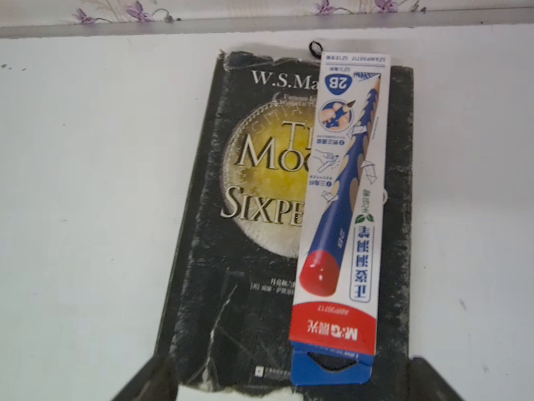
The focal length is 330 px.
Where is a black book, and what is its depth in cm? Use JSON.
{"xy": [230, 290], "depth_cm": 21.0}
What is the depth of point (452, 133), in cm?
25.1
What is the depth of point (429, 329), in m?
0.213
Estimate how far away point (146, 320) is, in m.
0.225
